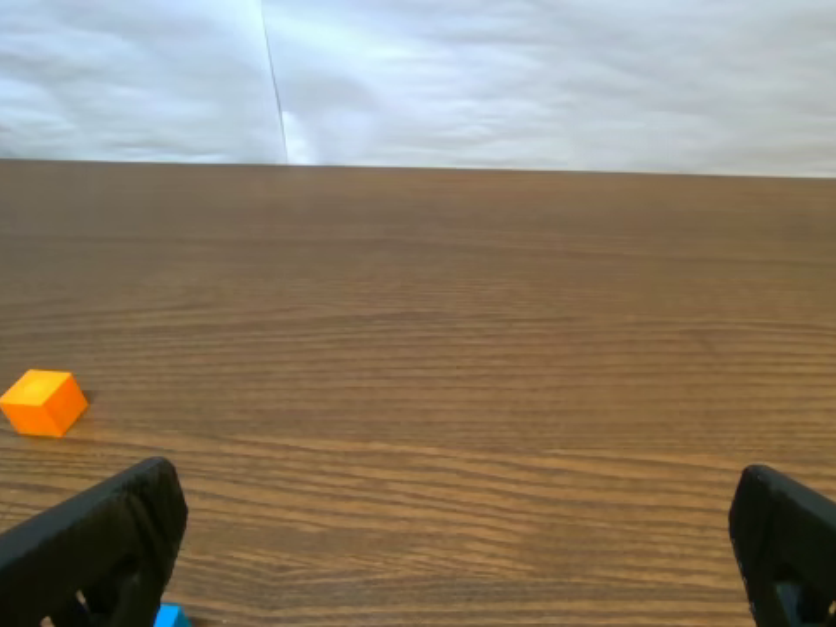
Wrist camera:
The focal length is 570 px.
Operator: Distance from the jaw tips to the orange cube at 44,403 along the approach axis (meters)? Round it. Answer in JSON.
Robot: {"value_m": 0.17}
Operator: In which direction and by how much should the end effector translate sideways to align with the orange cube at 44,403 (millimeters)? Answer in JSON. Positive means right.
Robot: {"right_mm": -226}
